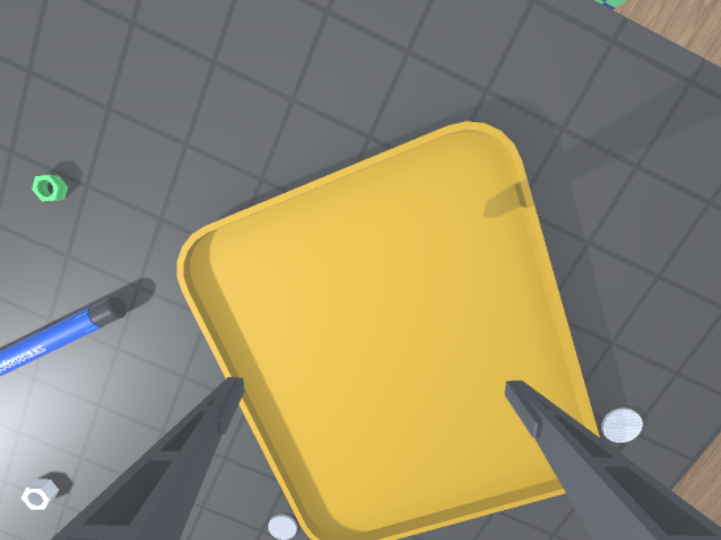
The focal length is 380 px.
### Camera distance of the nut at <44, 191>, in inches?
7.6

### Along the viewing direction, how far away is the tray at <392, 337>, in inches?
8.4

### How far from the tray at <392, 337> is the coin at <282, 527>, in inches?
6.0

